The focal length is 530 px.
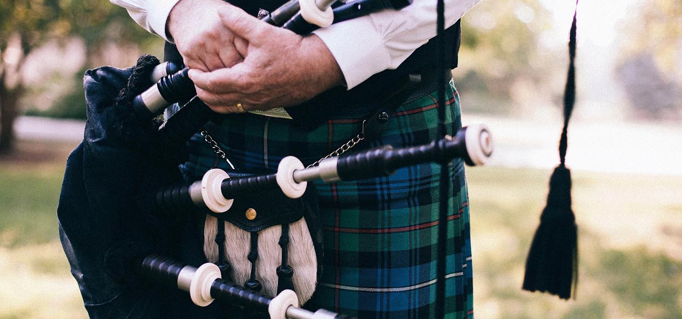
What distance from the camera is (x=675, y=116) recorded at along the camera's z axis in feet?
93.9

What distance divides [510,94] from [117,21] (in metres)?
30.2

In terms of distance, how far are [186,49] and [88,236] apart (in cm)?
43

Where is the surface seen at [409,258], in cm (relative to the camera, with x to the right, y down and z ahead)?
(15, 21, 114)

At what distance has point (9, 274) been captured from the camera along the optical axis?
385 cm

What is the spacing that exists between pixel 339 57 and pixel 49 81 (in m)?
15.4

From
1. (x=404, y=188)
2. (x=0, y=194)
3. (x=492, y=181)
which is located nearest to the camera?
(x=404, y=188)

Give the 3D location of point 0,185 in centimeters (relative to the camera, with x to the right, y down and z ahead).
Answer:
(-447, 35, 700)

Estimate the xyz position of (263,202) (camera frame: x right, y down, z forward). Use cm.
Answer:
(-15, 9, 105)

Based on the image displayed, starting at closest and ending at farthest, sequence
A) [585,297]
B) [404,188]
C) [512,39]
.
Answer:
[404,188], [585,297], [512,39]

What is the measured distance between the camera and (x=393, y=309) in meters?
1.12

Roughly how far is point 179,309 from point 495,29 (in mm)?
11206

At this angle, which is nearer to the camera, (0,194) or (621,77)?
(0,194)

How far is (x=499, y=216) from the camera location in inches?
249

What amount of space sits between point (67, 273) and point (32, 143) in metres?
7.92

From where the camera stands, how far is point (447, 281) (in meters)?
1.23

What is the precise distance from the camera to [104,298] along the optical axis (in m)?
1.06

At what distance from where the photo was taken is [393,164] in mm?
761

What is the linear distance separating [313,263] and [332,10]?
48cm

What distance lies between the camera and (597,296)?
3.84 metres

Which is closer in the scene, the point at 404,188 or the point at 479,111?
the point at 404,188

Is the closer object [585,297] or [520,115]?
[585,297]

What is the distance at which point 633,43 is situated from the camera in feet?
22.6
